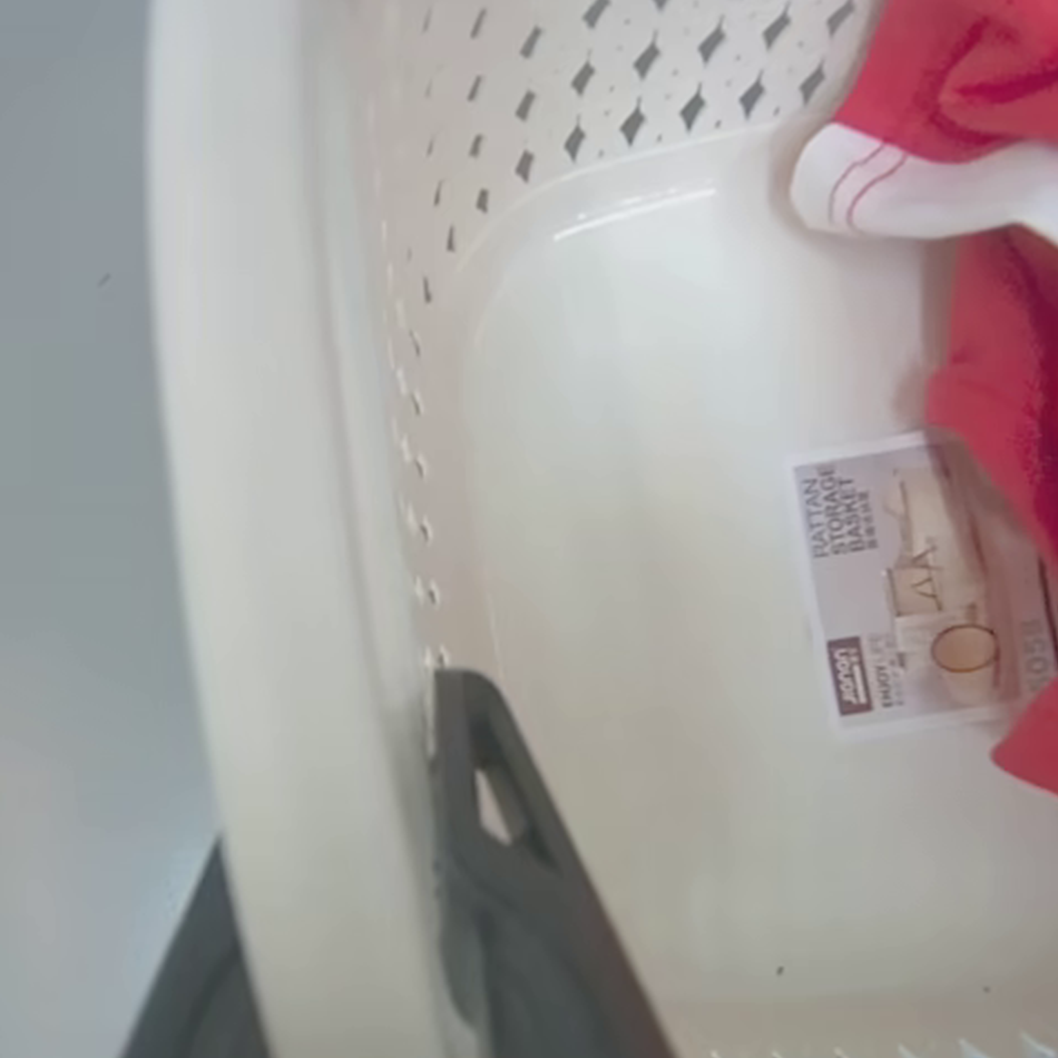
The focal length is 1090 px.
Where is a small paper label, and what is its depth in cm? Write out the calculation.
Position in the image: (936, 600)
Edge pixels: (913, 434), (957, 718)
Size in pixels = sqrt((957 - 913)**2 + (718 - 434)**2) = 287 px
Real size ~ 5.8 cm
Distance = focal length * real size / size in pixels = 1090 * 5.8 / 287 = 22.0 cm
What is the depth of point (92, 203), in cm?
23.3
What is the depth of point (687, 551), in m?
0.223
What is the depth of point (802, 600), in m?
0.222
